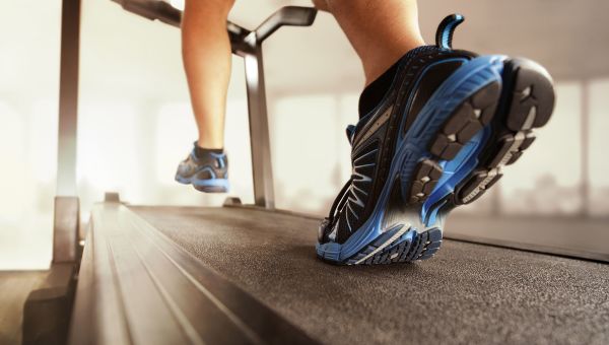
Q: Which sits further from the lens, the spot at x=349, y=264 or the blue and black running shoe near x=432, y=148?
A) the spot at x=349, y=264 B) the blue and black running shoe near x=432, y=148
A: A
Q: How far is the shoe midsole near x=418, y=151 from me, looking through this camera?
A) 19 in B) 11 in
A: A
Q: how about the spot at x=459, y=107, is it farther than 9 in from the camera
A) Yes B) No
A: A
Q: If I'm looking through this camera, how far away is the spot at x=513, y=138?
A) 9 in B) 74 in C) 37 in D) 18 in
A: D
